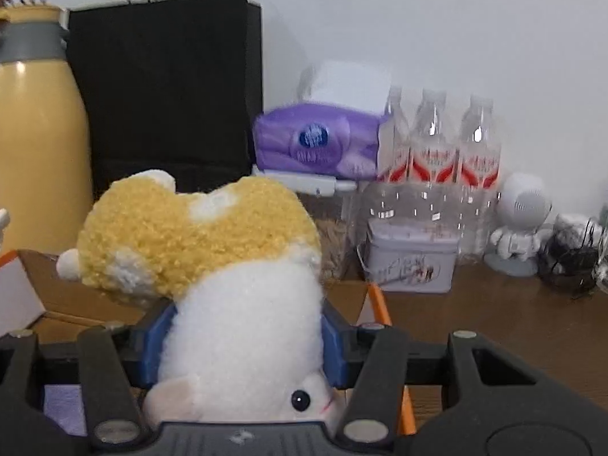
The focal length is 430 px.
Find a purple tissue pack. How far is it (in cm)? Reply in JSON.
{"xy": [306, 136], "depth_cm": 42.3}
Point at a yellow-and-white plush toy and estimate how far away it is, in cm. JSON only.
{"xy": [237, 254], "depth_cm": 13.2}
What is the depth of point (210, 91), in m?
0.458
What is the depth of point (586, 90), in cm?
44.8
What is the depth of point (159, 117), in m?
0.484
